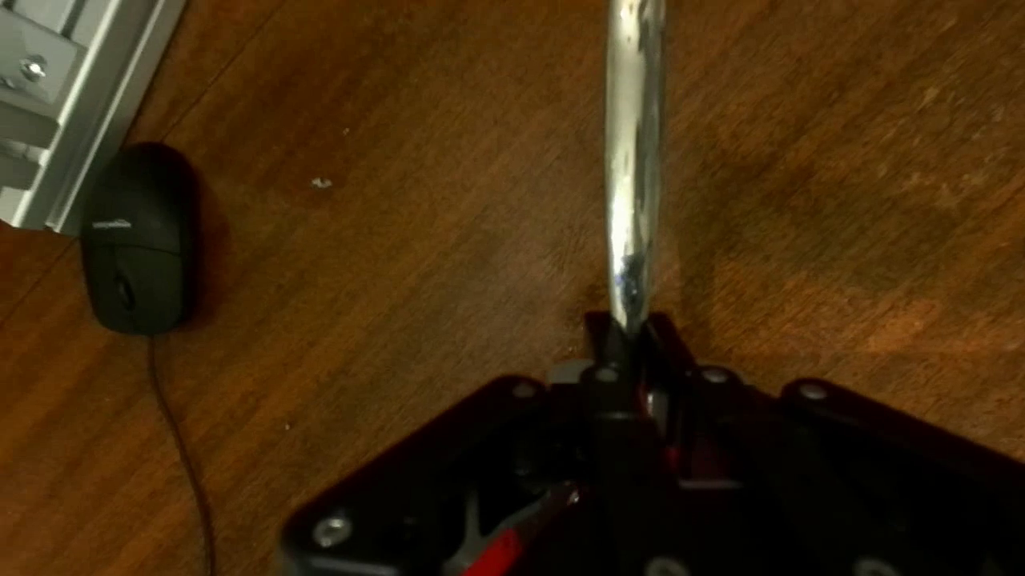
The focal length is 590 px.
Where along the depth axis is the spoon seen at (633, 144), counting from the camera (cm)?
13.8 cm
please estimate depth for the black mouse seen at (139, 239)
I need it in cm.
30.5 cm
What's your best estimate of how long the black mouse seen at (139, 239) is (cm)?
10.4 cm
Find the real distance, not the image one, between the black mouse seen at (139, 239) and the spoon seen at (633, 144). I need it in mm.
278 mm
